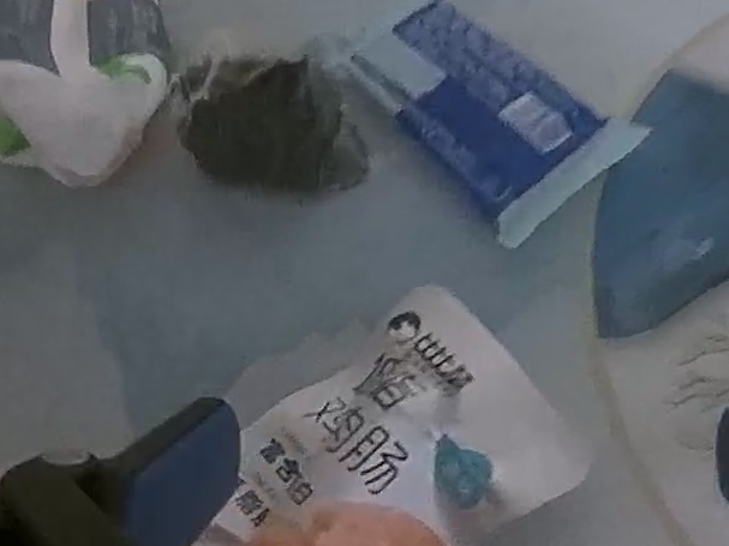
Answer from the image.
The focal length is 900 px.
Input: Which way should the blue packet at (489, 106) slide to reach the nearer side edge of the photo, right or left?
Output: right
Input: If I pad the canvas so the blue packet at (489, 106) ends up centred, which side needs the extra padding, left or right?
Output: right
